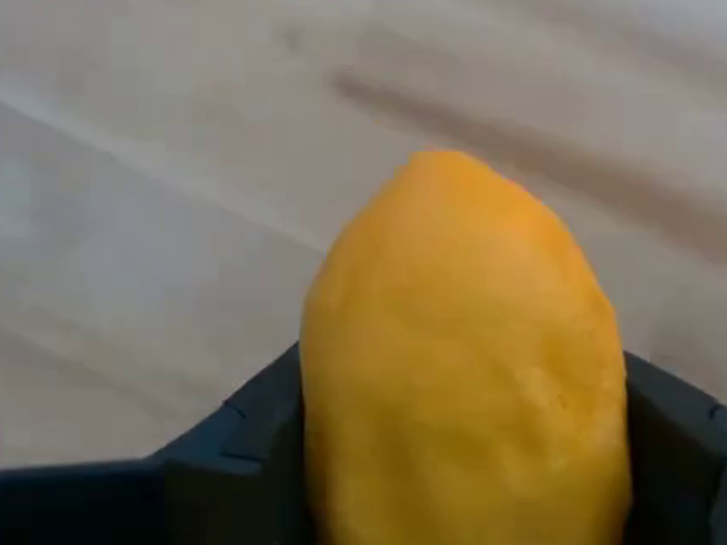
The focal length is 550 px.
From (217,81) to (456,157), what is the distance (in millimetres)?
106

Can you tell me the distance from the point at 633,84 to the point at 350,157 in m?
0.084

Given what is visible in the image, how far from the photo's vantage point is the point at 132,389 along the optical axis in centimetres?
16.7

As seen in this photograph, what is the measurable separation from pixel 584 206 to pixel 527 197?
2.89 inches

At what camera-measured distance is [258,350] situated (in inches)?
6.35

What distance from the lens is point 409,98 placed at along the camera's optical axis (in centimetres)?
15.9

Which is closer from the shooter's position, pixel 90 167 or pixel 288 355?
pixel 288 355

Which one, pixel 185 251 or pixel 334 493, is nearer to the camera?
pixel 334 493

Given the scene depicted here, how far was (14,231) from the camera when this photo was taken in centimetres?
17.6

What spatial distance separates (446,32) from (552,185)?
5.5 cm

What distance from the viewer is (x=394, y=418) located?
7.3 cm

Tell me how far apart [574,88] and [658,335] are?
7.4cm

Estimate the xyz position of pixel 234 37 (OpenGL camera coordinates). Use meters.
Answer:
(-0.039, 0.071, -0.169)

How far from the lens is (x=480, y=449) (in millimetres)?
70

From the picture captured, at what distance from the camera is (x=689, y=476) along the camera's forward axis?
0.215ft

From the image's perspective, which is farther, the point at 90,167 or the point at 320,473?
the point at 90,167

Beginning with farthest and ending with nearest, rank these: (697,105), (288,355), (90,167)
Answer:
1. (90,167)
2. (697,105)
3. (288,355)

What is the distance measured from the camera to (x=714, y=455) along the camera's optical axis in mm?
60

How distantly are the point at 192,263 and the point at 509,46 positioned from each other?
11.2 centimetres

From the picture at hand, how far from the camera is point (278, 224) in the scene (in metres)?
0.163

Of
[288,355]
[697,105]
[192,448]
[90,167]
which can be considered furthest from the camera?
[90,167]

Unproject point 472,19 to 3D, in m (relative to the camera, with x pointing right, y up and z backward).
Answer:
(0.032, 0.074, -0.158)

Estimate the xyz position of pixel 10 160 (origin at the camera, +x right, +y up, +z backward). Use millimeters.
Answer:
(-108, 35, -178)
